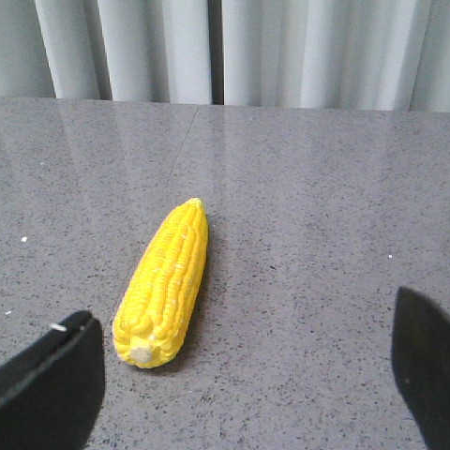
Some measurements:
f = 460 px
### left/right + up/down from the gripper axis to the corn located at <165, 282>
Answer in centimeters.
5.6 centimeters to the left and 8.4 centimeters down

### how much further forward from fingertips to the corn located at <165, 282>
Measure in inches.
7.1 inches

